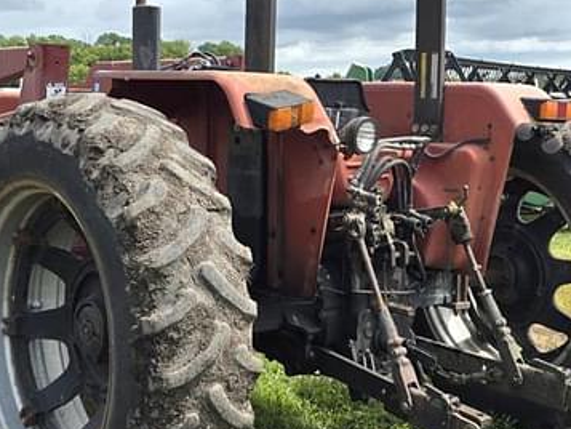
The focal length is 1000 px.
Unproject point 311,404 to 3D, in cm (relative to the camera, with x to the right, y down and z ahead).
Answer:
(11, 86, 458)

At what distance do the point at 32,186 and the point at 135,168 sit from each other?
0.50 metres

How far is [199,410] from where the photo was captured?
2580mm

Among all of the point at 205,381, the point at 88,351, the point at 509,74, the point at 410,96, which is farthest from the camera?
the point at 509,74

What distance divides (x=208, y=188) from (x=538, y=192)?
79.4 inches

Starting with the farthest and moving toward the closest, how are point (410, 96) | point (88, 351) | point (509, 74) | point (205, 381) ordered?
point (509, 74)
point (410, 96)
point (88, 351)
point (205, 381)

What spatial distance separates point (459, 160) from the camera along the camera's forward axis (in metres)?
3.81

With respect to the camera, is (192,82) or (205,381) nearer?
(205,381)

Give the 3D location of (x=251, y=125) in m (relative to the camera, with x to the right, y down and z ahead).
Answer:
(-0.10, -0.27, 3.01)

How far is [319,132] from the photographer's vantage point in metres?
3.25

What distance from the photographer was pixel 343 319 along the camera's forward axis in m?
3.72

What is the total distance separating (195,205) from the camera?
2.70m

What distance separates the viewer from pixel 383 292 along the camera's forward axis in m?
3.65

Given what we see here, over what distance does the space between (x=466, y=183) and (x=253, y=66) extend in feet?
3.02

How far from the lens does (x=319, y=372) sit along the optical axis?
3.81 meters

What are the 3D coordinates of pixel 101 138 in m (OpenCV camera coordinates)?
(-0.52, -0.21, 2.78)

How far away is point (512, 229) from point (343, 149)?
4.22 feet

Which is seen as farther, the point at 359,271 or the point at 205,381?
the point at 359,271

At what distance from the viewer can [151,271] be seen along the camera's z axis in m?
2.58

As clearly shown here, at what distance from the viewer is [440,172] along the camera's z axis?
3.84 meters

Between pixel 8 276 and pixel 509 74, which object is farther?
pixel 509 74

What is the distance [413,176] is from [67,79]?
1716 mm

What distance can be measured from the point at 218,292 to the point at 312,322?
1.08 metres
